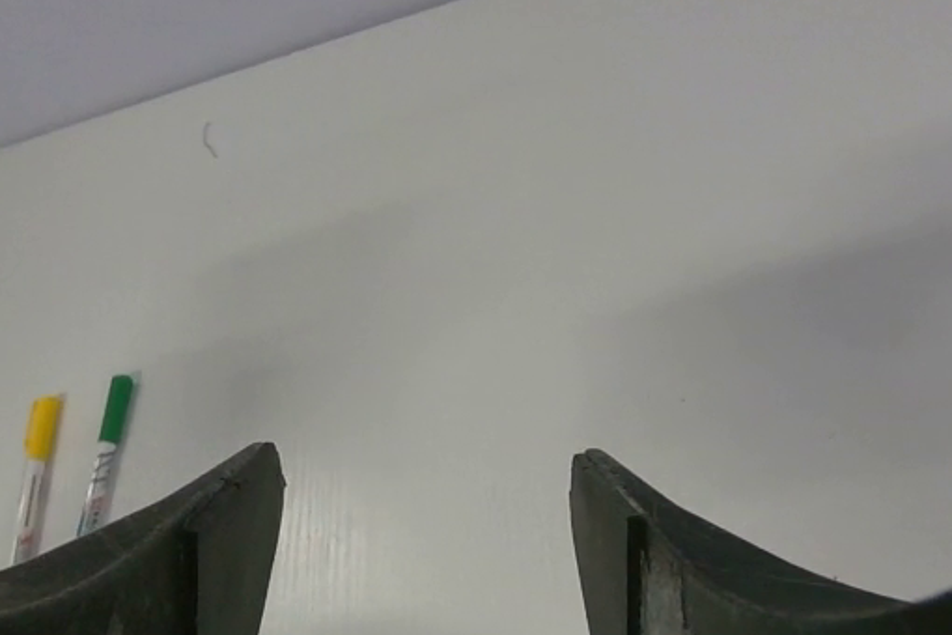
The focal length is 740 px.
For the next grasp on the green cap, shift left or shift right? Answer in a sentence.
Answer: To center on the green cap, the arm must translate left.
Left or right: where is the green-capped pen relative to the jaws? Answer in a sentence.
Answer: Compared with the jaws, the green-capped pen is off to the left.
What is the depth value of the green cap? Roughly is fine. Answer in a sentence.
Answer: The range from the camera to the green cap is 44 cm.
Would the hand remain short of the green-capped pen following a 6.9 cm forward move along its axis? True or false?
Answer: True
